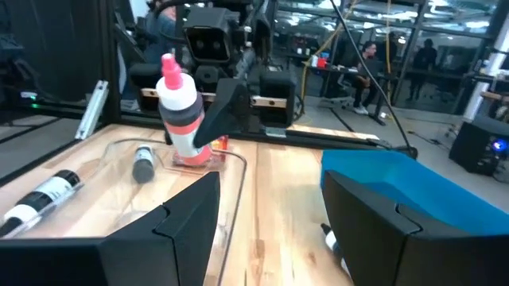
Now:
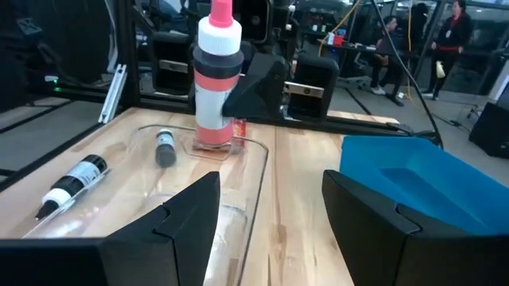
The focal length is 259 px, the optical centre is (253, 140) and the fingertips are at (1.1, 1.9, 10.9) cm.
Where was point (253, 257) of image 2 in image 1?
[230, 273]
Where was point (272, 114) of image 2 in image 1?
[245, 128]
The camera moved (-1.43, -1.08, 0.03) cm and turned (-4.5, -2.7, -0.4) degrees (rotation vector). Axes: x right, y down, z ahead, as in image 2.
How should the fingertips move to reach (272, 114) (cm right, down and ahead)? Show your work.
In image 1: (245, 128)
Lens distortion: small
Corrected for the turn = (245, 128) rotated by (4.5, 2.7, 0.4) degrees = (257, 107)
Shift in x = 257 − 272 = -15 px
Pixels from centre = 257 − 253 = 4 px
Depth = (focal length × move right − pixels from centre × move ahead) ÷ shift = (259 × (-1.43) − 4 × 0.03) ÷ (-15) = (-370.37 − 0.12) ÷ (-15) = -370.49 ÷ (-15) = 24.7 cm
Right of the camera = (x − centre x) × depth ÷ focal length = (272 − 253) × 24.7 ÷ 259 = 1.8 cm
Down from the camera = (y − centre y) × depth ÷ focal length = (114 − 140) × 24.7 ÷ 259 = -2.5 cm
From the fingertips = (right, down, depth) − fingertips = (1.8, -2.5, 24.7) − (1.1, 1.9, 10.9) = (0.7, -4.4, 13.8) cm
Would the fingertips close on that exact spot? no
